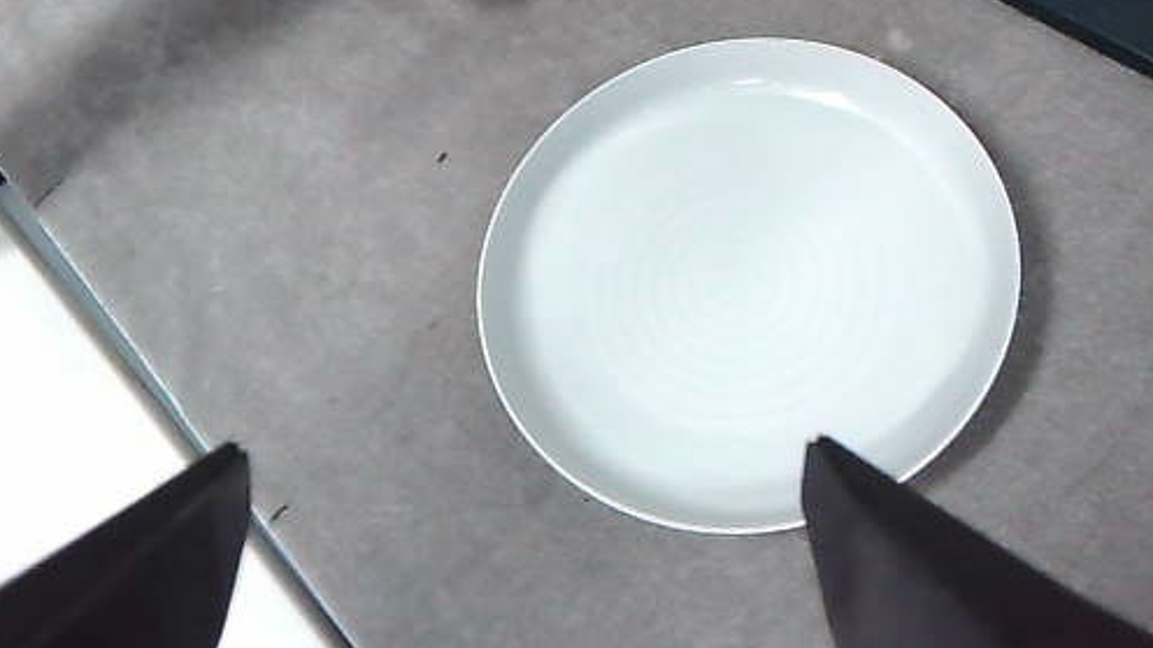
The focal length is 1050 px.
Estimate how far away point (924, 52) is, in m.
0.40
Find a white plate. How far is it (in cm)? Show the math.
Pixel: (752, 277)
Endpoints: (496, 393), (998, 172)
Span in pixels = sqrt((998 - 496)**2 + (393 - 172)**2) = 548 px
True span ~ 18.7 cm
Distance = focal length * true span / span in pixels = 1050 * 18.7 / 548 = 35.8 cm
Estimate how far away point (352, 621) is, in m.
0.38
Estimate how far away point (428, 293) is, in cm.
42.5
